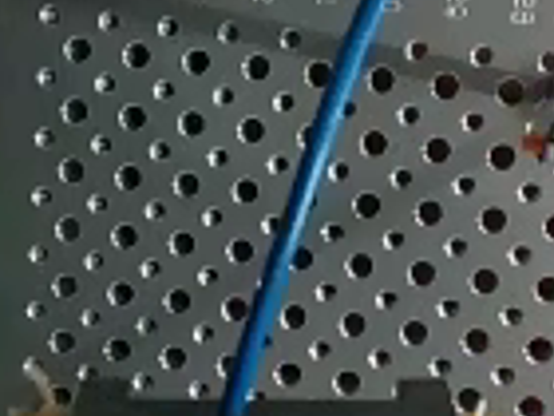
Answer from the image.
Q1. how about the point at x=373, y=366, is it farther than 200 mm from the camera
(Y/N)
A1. Y

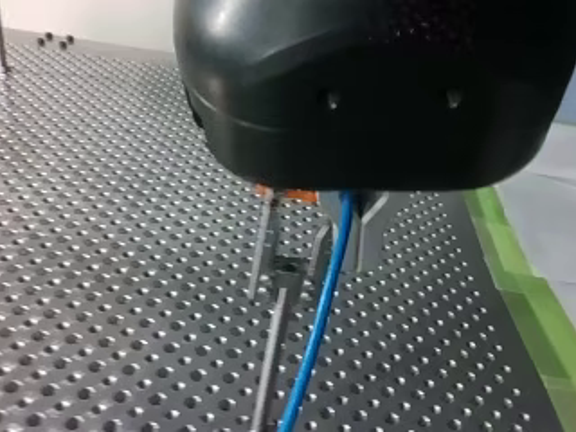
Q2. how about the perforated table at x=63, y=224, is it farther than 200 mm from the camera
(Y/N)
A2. Y

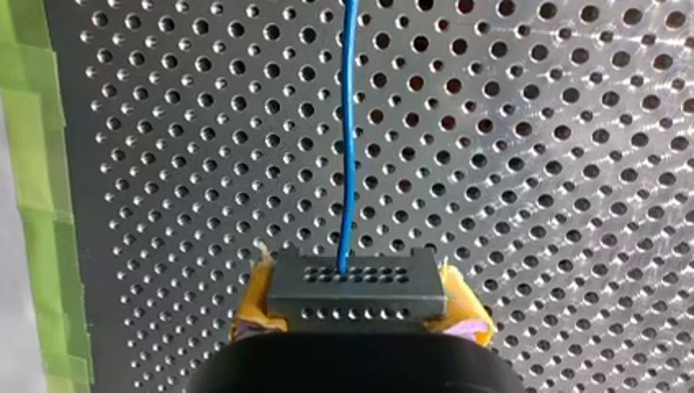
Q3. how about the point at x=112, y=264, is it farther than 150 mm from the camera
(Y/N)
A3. Y

